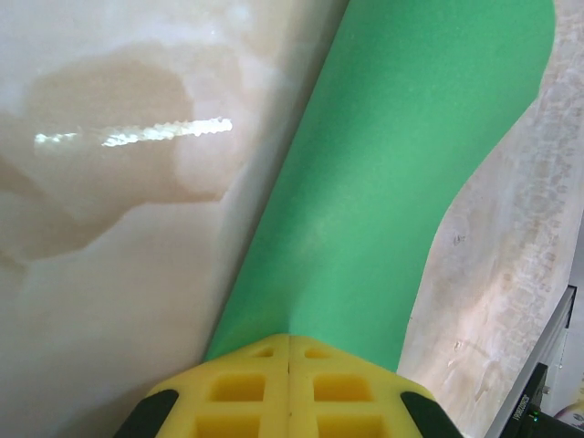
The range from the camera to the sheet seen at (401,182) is 4.6 in.
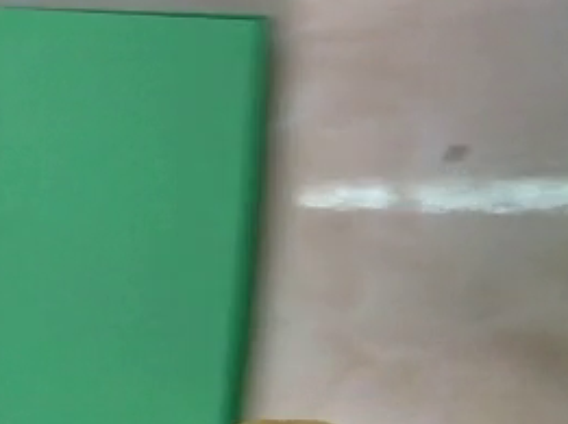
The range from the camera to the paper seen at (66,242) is 6.0 in.
